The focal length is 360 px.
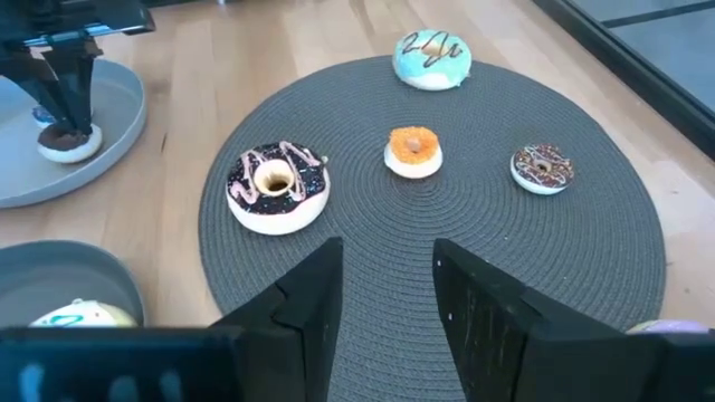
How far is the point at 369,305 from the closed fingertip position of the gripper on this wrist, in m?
0.15

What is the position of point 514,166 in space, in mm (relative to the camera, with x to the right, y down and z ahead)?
(132, -28, 303)

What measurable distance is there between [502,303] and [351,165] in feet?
0.86

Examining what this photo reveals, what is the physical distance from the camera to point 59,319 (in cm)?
21.7

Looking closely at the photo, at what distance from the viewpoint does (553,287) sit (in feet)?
0.83

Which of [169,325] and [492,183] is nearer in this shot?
[169,325]

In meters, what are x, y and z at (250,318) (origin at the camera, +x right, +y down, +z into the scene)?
(-0.018, 0.020, 0.061)

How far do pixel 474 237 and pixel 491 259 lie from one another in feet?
0.07

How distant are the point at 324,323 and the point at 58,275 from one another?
284 millimetres

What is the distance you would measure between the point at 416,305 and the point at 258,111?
248 millimetres

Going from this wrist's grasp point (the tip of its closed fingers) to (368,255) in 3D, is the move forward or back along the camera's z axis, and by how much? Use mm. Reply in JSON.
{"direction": "forward", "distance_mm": 163}

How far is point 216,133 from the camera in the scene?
355 millimetres

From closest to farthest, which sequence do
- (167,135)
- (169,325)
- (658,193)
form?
(169,325) < (658,193) < (167,135)

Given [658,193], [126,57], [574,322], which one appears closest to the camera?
[574,322]

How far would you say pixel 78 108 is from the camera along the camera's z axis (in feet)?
1.05

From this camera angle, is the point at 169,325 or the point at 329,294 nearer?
the point at 329,294

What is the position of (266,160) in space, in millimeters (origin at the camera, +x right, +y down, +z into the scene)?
(-71, -32, 289)

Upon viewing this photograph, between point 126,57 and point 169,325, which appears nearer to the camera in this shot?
point 169,325

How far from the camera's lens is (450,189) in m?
0.30

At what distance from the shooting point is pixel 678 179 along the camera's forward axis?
30.5cm

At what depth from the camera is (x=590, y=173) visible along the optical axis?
1.012 ft

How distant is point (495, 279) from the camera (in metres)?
0.08

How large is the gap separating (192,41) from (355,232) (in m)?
0.35

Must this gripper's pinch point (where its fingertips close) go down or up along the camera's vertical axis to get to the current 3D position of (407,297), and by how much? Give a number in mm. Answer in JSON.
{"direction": "down", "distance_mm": 48}

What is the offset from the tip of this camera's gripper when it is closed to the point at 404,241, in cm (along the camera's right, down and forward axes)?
(2.6, 1.3, 16.8)

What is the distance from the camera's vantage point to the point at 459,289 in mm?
86

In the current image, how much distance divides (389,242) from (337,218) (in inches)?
1.81
